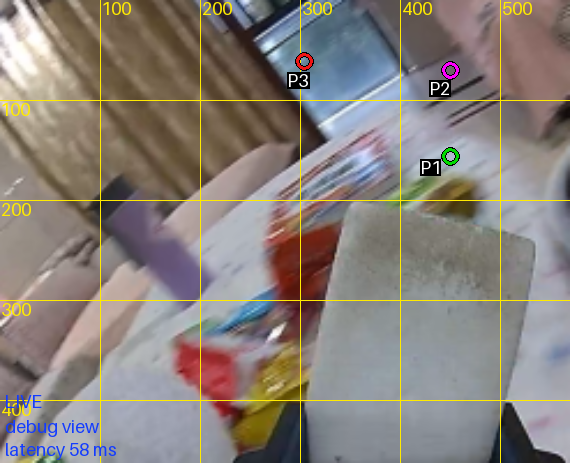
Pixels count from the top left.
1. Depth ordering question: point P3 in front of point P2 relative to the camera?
no
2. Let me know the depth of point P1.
0.41 meters
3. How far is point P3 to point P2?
1.29 meters
